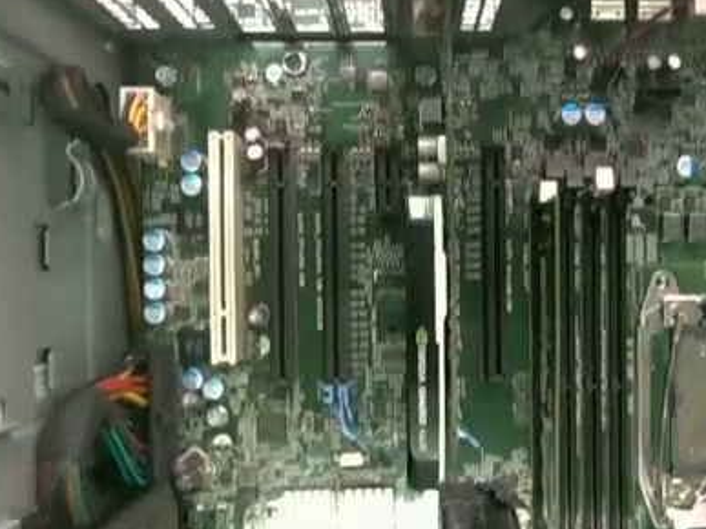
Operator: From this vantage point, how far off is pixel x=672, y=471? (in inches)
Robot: 10.6 in from the camera.
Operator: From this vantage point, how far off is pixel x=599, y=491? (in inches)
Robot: 10.7 in from the camera.
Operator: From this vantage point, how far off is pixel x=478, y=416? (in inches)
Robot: 10.9 in from the camera.
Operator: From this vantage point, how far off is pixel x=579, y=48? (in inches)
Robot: 10.5 in from the camera.
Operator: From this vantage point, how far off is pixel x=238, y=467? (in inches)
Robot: 11.1 in from the camera.
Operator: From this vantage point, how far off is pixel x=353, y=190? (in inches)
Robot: 11.1 in from the camera.
